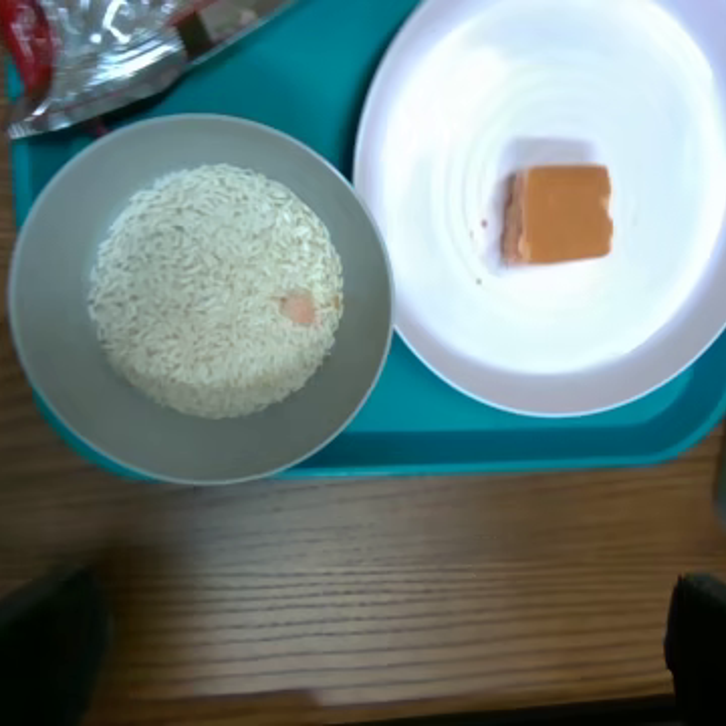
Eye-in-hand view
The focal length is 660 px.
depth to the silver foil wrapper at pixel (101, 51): 20.3 cm
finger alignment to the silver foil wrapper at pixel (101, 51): 8.9 cm to the left, then 7.1 cm up
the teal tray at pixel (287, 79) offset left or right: 3.7 cm to the left
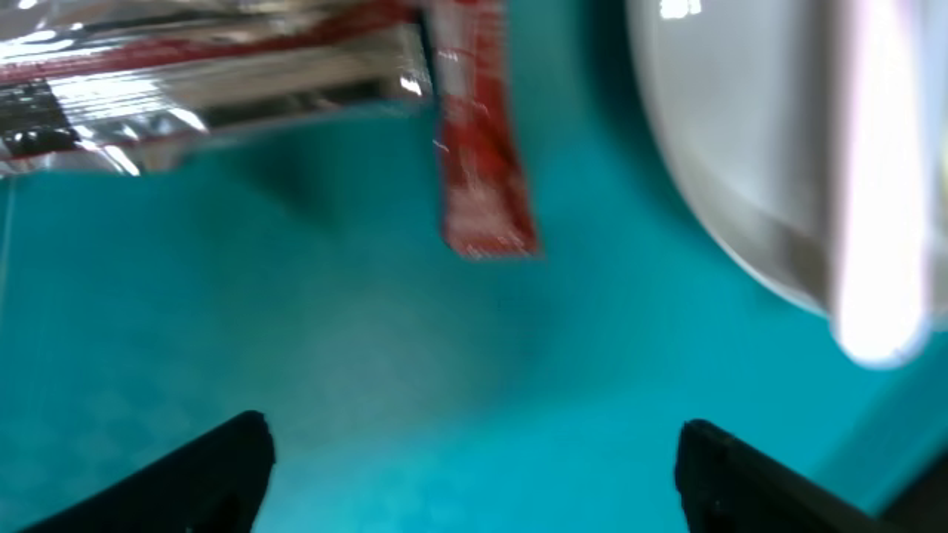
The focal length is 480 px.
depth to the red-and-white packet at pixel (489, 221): 11.0 cm
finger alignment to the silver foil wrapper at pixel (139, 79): 5.8 cm to the left, then 6.5 cm up
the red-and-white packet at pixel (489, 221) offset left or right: 0.4 cm to the right
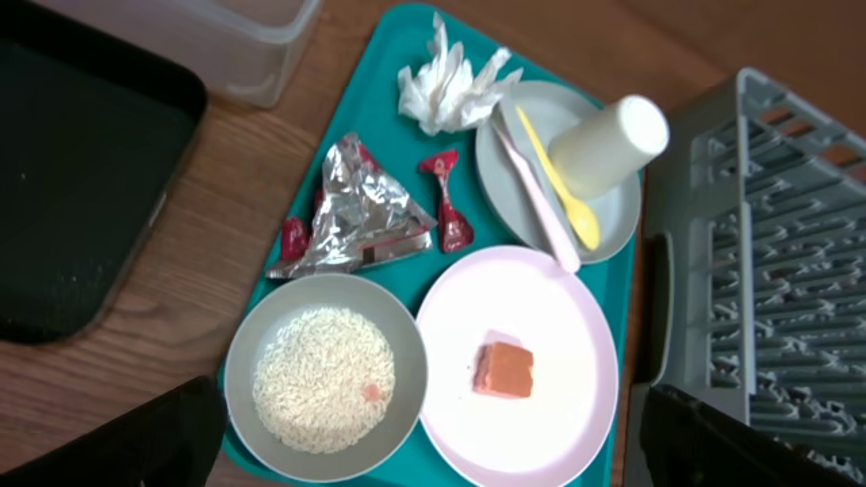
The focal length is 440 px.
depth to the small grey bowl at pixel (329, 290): 29.8 cm
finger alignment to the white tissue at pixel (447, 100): 1.1 cm to the right, then 2.0 cm up
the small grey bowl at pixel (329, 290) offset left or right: 7.0 cm to the left
